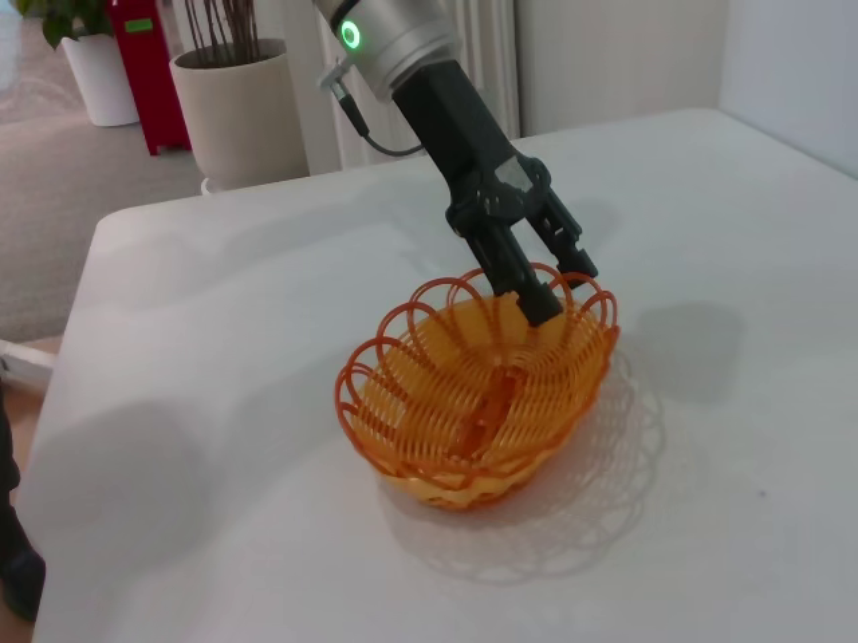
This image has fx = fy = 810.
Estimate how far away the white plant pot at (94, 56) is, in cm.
276.5
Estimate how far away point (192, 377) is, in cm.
48.2
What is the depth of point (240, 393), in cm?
46.1
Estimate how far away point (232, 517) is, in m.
0.37
